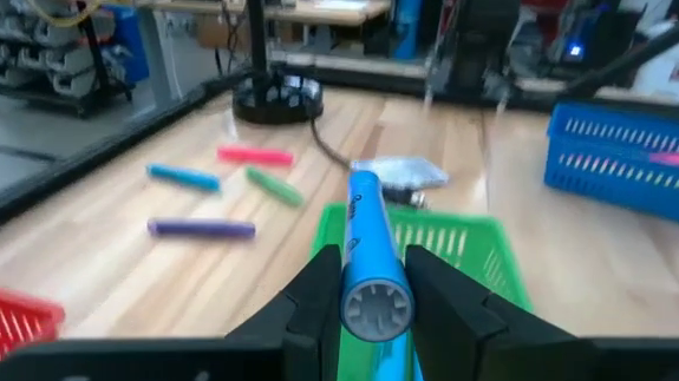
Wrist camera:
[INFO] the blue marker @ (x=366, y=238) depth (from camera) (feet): 0.4
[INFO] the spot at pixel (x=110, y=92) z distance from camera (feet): 9.0
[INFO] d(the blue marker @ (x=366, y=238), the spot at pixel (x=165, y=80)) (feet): 9.4
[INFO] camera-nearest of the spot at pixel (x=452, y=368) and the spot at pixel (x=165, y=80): spot at pixel (x=452, y=368)
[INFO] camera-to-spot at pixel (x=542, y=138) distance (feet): 1.6
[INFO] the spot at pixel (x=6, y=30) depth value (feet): 7.7
